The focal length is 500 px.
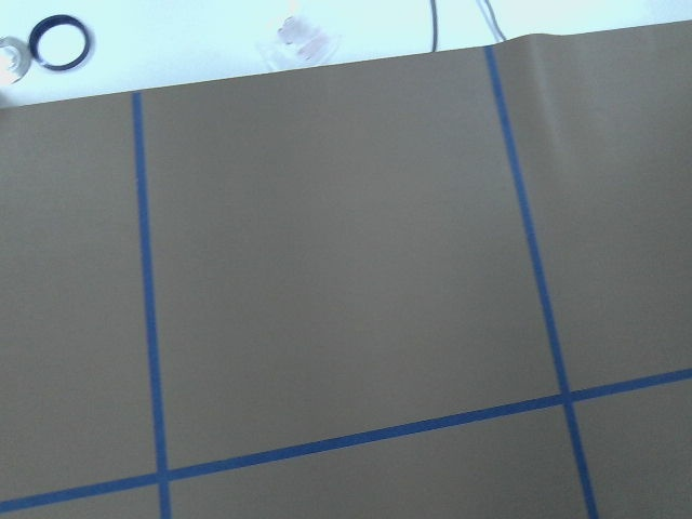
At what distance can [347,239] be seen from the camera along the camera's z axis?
530 millimetres

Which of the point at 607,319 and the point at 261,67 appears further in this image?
the point at 261,67

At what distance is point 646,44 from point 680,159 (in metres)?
0.146

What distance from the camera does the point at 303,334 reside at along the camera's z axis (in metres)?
0.508

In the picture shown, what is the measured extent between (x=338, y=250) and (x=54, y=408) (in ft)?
1.040

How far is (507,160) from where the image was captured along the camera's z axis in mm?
556

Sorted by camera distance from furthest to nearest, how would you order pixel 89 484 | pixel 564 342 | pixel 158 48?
pixel 158 48 > pixel 564 342 > pixel 89 484

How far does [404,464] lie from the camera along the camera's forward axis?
48.9 cm

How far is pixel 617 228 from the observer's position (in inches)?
21.49

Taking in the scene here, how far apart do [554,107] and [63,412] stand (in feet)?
1.996

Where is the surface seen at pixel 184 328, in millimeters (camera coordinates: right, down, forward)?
(-162, 67, 504)

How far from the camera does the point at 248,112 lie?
55.3 centimetres

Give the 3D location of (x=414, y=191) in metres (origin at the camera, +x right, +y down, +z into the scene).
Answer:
(0.074, -0.076, 0.544)

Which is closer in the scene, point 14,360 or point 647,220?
point 14,360

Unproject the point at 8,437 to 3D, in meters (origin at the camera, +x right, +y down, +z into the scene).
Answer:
(-0.322, 0.168, 0.475)

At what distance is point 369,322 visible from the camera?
51.4cm

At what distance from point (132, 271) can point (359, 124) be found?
0.287m

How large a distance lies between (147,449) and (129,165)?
11.42 inches

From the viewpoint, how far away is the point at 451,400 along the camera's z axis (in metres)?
0.502

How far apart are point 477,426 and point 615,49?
46.3cm

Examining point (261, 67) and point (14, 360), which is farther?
point (261, 67)

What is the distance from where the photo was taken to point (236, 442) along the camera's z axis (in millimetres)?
485

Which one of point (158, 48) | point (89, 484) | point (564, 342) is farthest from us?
point (158, 48)
